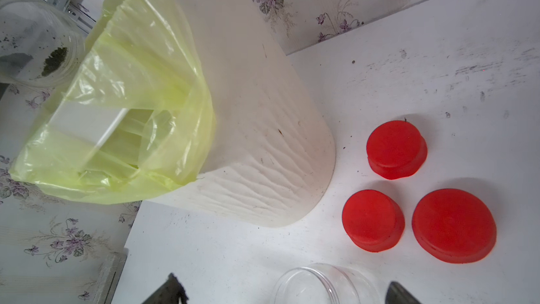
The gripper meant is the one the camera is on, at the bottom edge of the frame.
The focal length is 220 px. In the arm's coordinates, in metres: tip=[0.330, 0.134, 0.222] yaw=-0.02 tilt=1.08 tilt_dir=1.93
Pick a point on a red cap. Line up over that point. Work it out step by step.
Red cap: pixel (454, 229)
Going straight down, the gripper lands at: (387, 296)
Gap right in the picture ≈ 0.079 m
Gap up in the picture ≈ 0.055 m
Picture right, in the arm's axes = (cos(yaw), sin(yaw)) = (cos(-0.02), sin(-0.02)) = (1.000, -0.020)
Picture up, in the arm's axes = (-sin(yaw), cos(yaw)) = (0.020, 1.000)
Move = gap right * picture right + gap up * picture up = 0.079 * (1.000, -0.020) + 0.055 * (0.020, 1.000) = (0.080, 0.053) m
Target = tip + move = (0.330, 0.134) + (0.080, 0.053) = (0.410, 0.187) m
Length of the move = sqrt(0.080^2 + 0.053^2) = 0.096 m
Lined up to begin with (within 0.02 m)? 0.096 >= 0.02, so no
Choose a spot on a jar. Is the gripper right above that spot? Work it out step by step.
Jar: pixel (24, 41)
Going straight down, the gripper lands at: (387, 296)
Gap right in the picture ≈ -0.216 m
Gap up in the picture ≈ 0.196 m
Picture right, in the arm's axes = (cos(yaw), sin(yaw)) = (cos(-0.02), sin(-0.02)) = (1.000, -0.020)
Picture up, in the arm's axes = (-sin(yaw), cos(yaw)) = (0.020, 1.000)
Move = gap right * picture right + gap up * picture up = -0.216 * (1.000, -0.020) + 0.196 * (0.020, 1.000) = (-0.212, 0.200) m
Target = tip + move = (0.330, 0.134) + (-0.212, 0.200) = (0.118, 0.334) m
Length of the move = sqrt((-0.212)^2 + 0.200^2) = 0.291 m
Lined up (within 0.02 m)? 0.291 >= 0.02, so no
